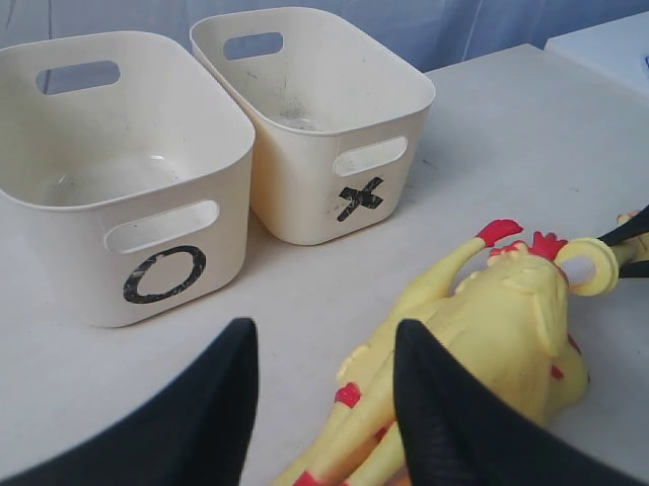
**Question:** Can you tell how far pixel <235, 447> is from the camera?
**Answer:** 96 millimetres

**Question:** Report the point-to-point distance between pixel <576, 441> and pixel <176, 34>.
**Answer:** 645 millimetres

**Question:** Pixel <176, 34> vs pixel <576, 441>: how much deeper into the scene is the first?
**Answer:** 302 millimetres

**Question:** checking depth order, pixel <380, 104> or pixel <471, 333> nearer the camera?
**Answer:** pixel <471, 333>

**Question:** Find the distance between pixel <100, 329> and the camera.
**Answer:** 410 millimetres

